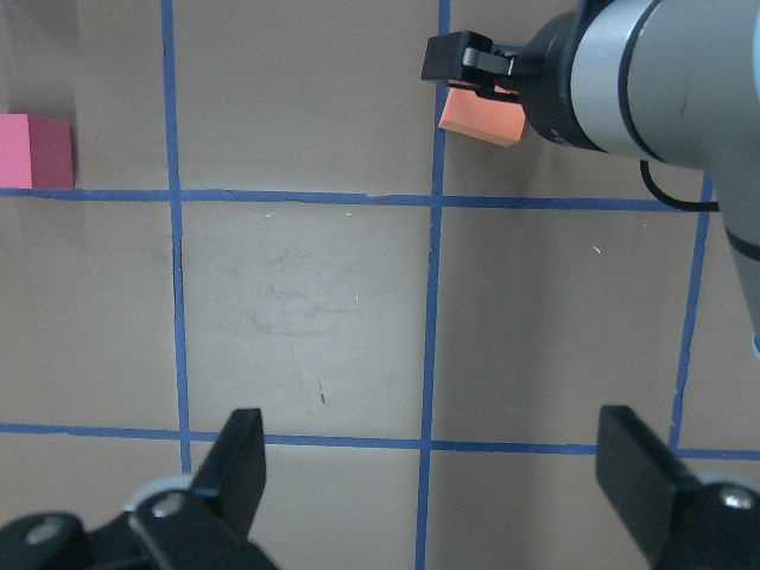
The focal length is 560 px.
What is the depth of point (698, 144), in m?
0.191
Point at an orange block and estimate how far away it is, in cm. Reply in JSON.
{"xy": [494, 121], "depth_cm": 42.8}
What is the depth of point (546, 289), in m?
0.514
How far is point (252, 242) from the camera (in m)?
0.514
